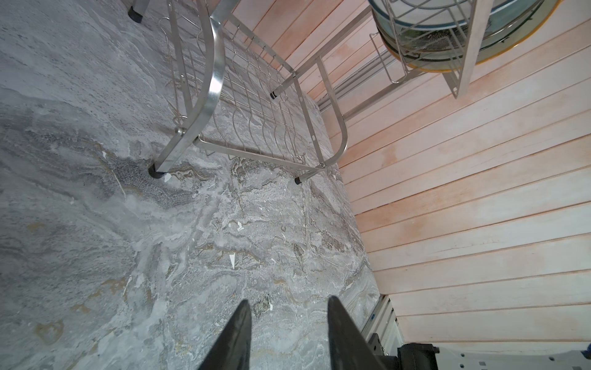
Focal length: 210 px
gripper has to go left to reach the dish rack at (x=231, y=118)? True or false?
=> true
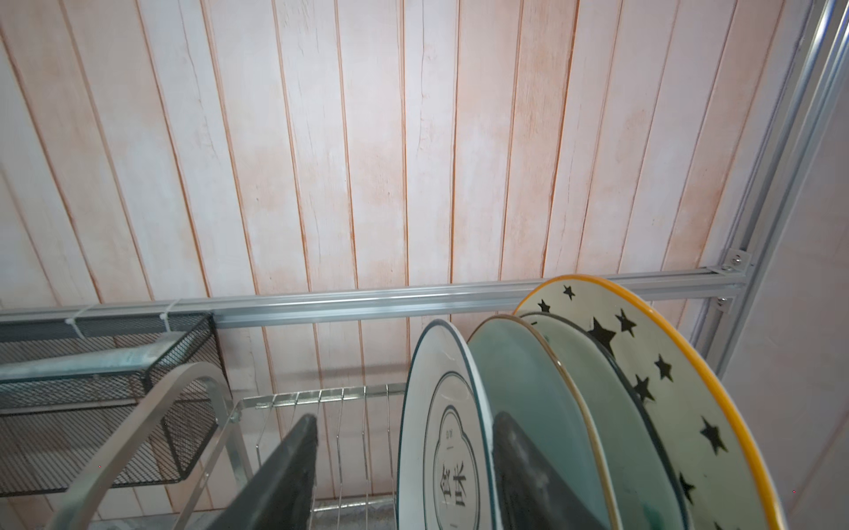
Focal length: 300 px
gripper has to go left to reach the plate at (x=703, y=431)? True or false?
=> false
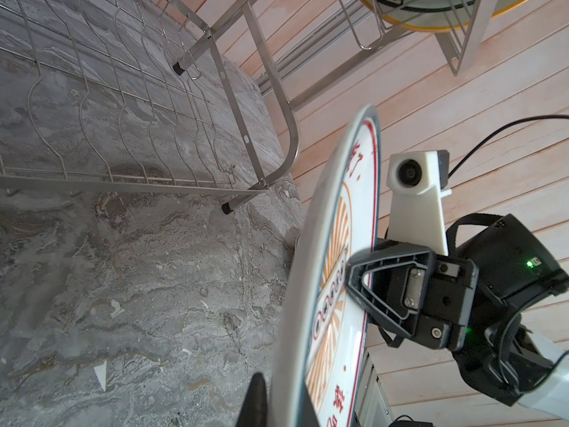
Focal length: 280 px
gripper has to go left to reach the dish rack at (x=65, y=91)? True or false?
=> true
